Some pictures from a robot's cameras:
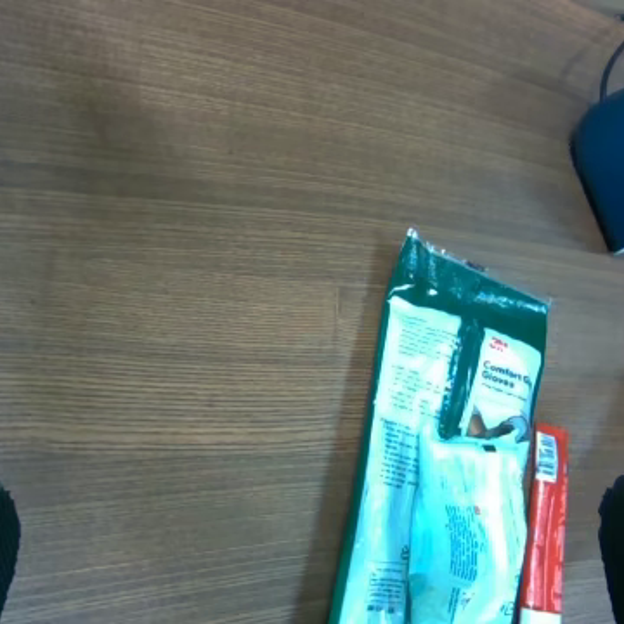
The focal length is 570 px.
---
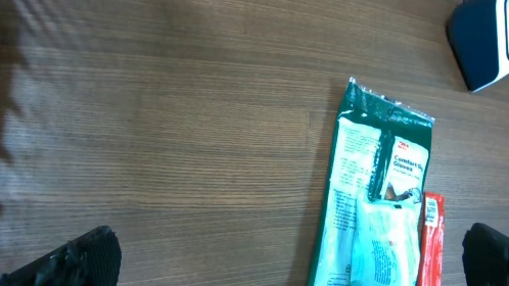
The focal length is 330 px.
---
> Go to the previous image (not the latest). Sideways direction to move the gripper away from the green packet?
left
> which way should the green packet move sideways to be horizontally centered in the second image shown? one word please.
left
